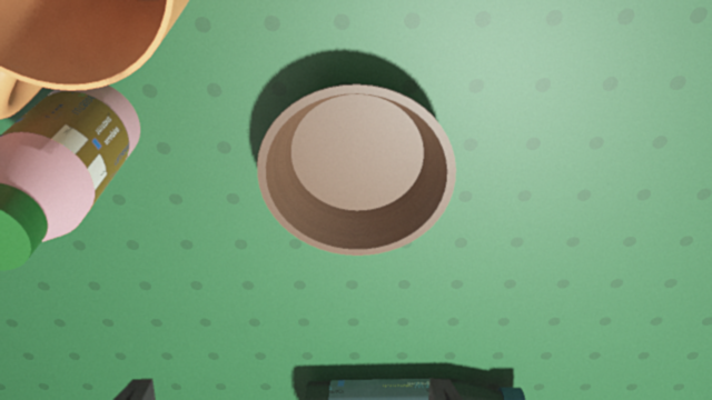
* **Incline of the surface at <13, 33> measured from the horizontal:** 86 degrees
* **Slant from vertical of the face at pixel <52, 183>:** 26 degrees
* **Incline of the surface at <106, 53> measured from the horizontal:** 86 degrees
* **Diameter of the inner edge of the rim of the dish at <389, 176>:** 3.3in
